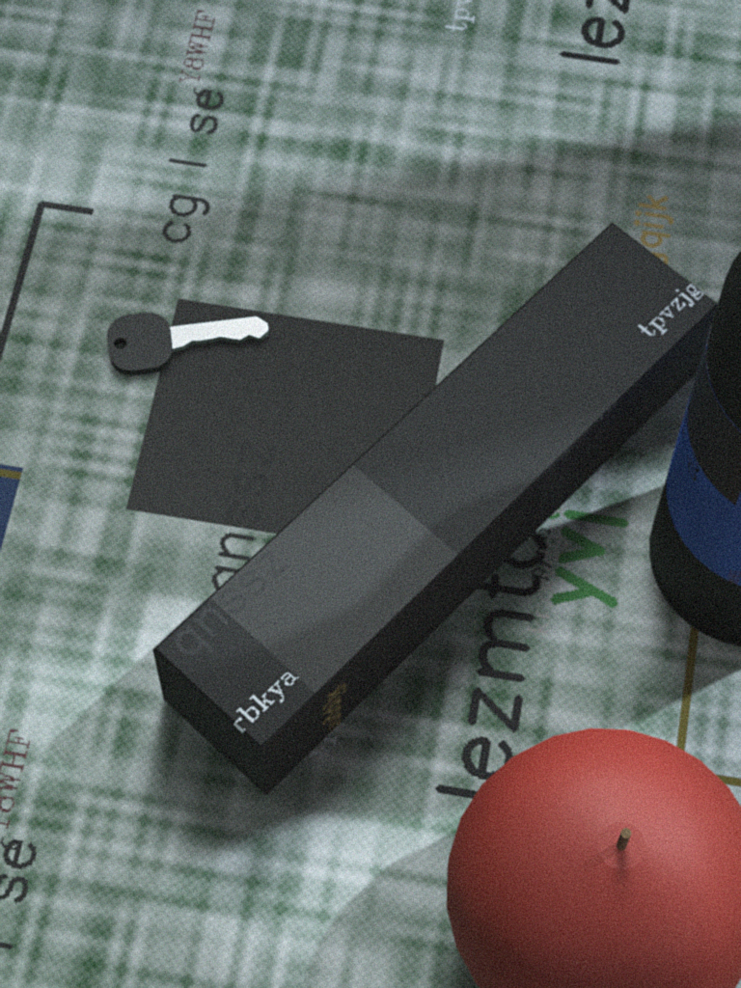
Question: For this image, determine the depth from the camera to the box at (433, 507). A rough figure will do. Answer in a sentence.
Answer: Seen from the camera, the box at (433, 507) lies at a depth of 61 cm.

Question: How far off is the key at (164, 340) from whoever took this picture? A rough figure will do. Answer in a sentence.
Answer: The distance between the lens and the key at (164, 340) is 67 cm.

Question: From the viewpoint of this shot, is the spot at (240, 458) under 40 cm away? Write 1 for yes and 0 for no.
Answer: 0

